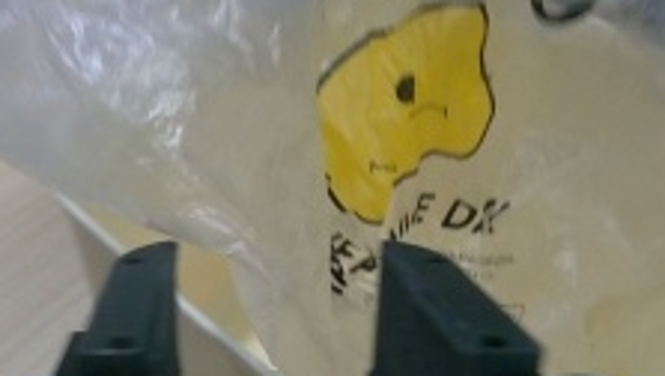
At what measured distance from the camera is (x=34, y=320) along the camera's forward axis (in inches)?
10.45

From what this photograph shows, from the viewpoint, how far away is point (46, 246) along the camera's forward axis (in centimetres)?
29.2

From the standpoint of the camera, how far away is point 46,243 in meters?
0.293

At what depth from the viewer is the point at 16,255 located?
11.26 inches
